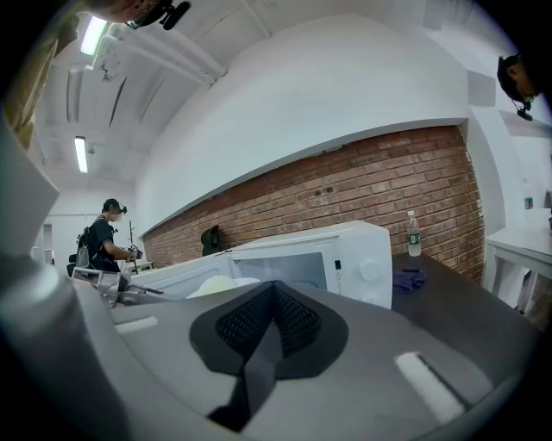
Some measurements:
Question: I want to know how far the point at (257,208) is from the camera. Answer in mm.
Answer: 951 mm

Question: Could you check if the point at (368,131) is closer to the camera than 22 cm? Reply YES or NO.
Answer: NO

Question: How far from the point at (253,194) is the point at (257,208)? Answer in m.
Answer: 0.119 m

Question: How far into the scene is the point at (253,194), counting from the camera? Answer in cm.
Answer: 96.4 cm

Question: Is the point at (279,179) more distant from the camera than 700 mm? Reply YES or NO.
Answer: YES

